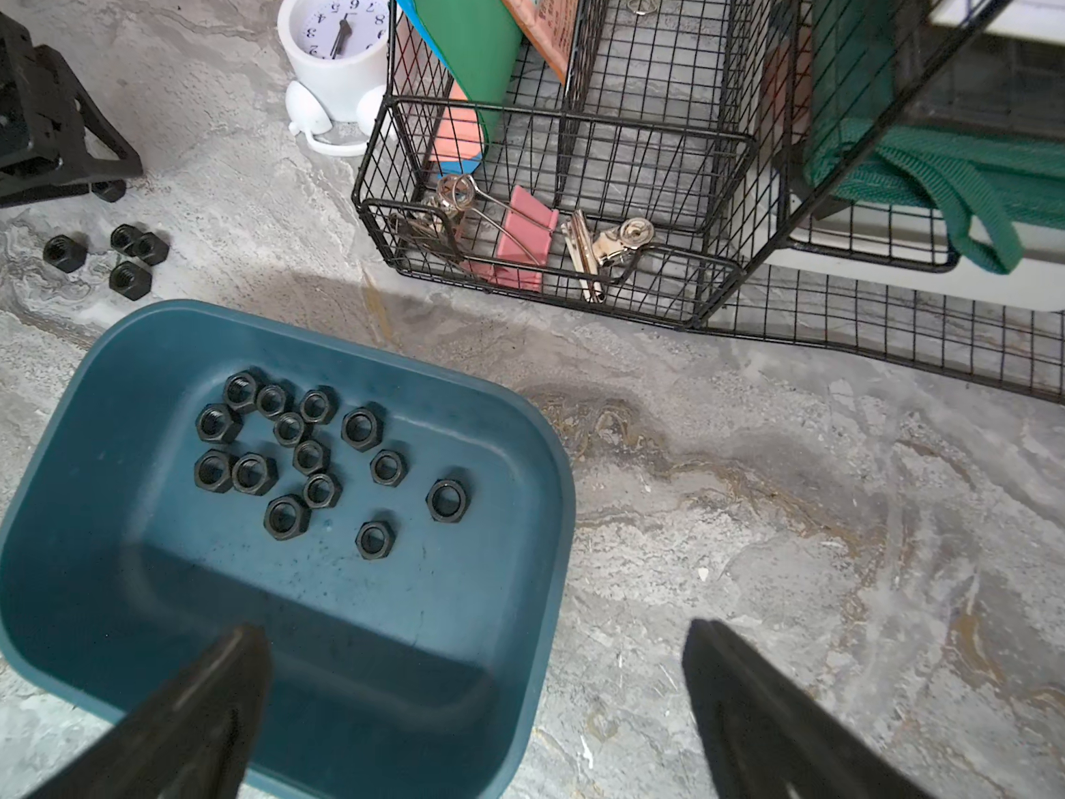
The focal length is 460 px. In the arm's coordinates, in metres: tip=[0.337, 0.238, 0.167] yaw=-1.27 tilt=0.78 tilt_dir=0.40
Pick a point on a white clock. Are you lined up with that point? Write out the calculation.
White clock: at (336, 26)
Going straight down, the gripper lands at: (512, 583)
Offset right in the image ≈ -0.116 m
Offset up in the image ≈ 0.329 m
Image right, in the arm's axes = (cos(yaw), sin(yaw)) = (cos(-1.27), sin(-1.27)) = (0.296, -0.955)
Image up, in the arm's axes = (-sin(yaw), cos(yaw)) = (0.955, 0.296)
Move = offset right × image right + offset up × image up = -0.116 × (0.296, -0.955) + 0.329 × (0.955, 0.296) = (0.280, 0.208) m
Target = tip + move = (0.337, 0.238) + (0.280, 0.208) = (0.617, 0.446) m
Distance to move = √(0.280² + 0.208²) = 0.349 m
Lined up (within 0.02 m)? 0.349 ≥ 0.02, so no
